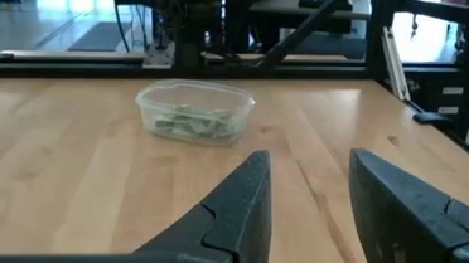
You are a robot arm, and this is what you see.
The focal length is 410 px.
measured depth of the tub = 20.1 inches
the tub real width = 5.5 inches
